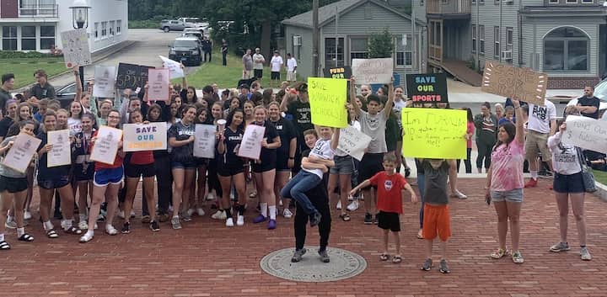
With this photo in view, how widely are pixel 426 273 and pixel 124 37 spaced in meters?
62.2

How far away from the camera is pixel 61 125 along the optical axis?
378 inches

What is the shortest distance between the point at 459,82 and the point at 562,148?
30.2 metres

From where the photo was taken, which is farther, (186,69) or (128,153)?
(186,69)

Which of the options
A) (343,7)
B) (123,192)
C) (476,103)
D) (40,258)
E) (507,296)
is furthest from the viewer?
(343,7)

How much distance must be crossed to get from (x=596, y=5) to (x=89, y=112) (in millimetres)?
29057

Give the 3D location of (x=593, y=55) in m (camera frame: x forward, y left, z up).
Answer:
(33.03, -14.24, 4.55)

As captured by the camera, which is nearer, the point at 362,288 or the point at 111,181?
the point at 362,288

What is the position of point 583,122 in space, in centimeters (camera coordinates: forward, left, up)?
(870, -362, 34)

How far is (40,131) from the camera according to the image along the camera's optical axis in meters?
9.57

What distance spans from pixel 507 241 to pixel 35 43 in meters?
47.0

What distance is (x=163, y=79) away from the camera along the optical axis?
443 inches

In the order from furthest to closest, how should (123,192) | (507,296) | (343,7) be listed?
(343,7) > (123,192) > (507,296)

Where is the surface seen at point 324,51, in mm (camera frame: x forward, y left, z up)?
(34281, -1094, 4934)

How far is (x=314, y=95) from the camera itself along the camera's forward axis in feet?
30.9

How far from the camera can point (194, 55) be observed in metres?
43.0

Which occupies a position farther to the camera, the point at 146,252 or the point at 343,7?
the point at 343,7

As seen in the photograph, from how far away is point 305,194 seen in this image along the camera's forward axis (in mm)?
8438

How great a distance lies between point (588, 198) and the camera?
1203 cm

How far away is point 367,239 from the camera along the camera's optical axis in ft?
31.5

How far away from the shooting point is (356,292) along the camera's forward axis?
24.8 feet

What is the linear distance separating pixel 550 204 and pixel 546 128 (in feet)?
5.97

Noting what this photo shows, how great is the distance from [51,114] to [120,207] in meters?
2.05
